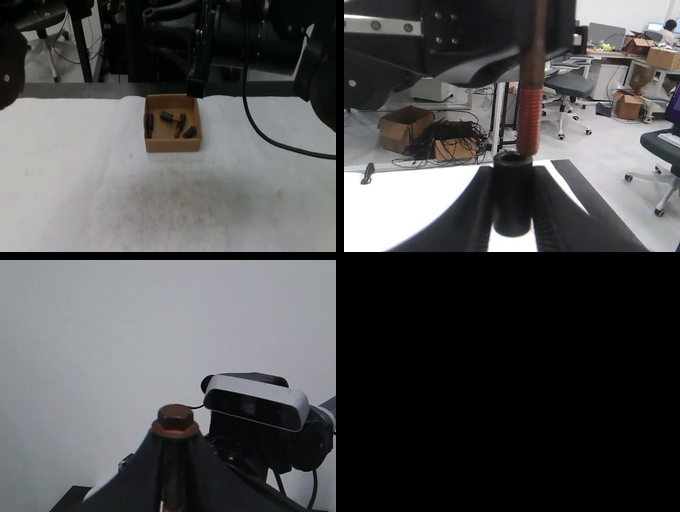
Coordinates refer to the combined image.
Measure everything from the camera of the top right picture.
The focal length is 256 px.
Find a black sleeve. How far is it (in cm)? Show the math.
Pixel: (512, 194)
Opposite edges: (512, 151), (512, 236)
Apparent size = 236 - 151 = 85 px
True size ≈ 3.5 cm
Depth = focal length · true size / apparent size = 256 · 3.5 / 85 = 10.5 cm
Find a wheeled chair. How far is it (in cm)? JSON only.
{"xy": [568, 83], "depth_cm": 265.6}
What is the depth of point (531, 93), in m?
0.096
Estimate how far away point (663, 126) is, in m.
3.210
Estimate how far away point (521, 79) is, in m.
0.096
